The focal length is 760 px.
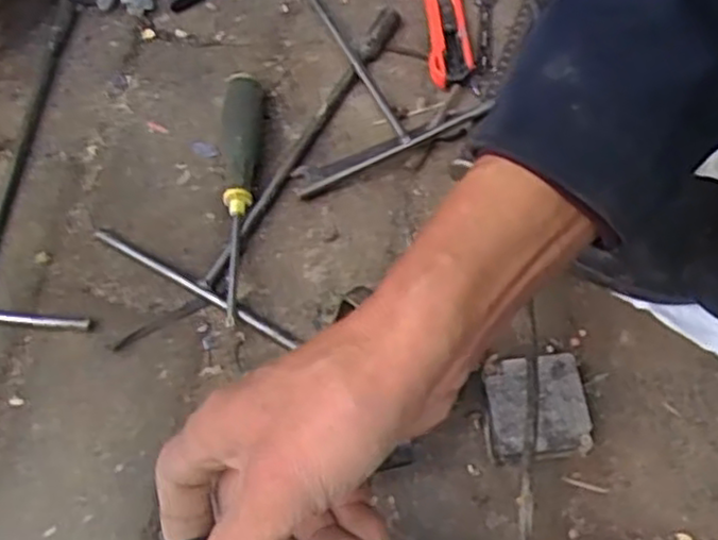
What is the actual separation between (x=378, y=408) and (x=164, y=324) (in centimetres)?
30.8

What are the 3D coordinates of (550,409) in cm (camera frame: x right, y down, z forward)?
(12.2, 8.9, 48.8)

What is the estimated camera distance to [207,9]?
693 millimetres

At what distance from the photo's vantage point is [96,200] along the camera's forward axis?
1.944ft

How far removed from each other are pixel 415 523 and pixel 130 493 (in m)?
0.181

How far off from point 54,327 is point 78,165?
0.477ft

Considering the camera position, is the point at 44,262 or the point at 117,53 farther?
the point at 117,53

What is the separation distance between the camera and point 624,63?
27.4 cm

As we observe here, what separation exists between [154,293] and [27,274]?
3.79 inches

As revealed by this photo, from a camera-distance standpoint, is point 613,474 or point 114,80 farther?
point 114,80

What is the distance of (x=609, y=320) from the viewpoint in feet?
1.773

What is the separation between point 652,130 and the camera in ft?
0.905

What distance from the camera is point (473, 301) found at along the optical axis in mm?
280

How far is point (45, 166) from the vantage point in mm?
611

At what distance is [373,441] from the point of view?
26.9 centimetres

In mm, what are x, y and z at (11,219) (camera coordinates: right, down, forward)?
(-263, -38, 578)

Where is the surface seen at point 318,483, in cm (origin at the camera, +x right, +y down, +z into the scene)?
(-1.4, 7.3, 26.4)

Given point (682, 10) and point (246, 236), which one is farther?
point (246, 236)

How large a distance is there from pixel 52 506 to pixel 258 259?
0.213m

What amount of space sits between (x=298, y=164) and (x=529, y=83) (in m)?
0.333

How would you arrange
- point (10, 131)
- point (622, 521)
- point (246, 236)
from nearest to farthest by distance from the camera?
point (622, 521), point (246, 236), point (10, 131)

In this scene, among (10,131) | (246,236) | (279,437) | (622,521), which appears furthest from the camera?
(10,131)

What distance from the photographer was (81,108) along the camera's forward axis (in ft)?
2.097
